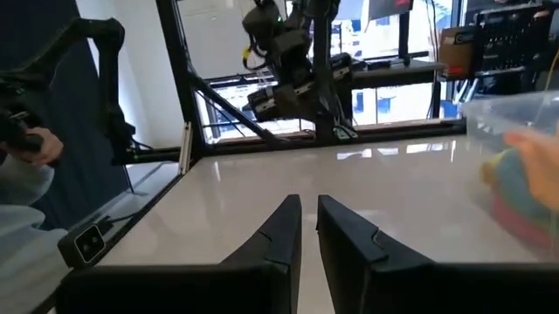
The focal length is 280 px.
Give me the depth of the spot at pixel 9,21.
About 1522 millimeters
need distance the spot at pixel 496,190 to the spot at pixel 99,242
About 584 millimeters
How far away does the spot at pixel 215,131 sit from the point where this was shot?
About 851 millimeters
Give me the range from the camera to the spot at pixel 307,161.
About 677 millimeters
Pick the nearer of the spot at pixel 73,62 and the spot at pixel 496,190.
The spot at pixel 496,190
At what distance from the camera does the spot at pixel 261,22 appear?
About 447 millimeters
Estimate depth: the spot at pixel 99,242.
About 427 millimeters
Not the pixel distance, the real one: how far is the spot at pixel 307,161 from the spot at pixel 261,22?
About 334 millimeters
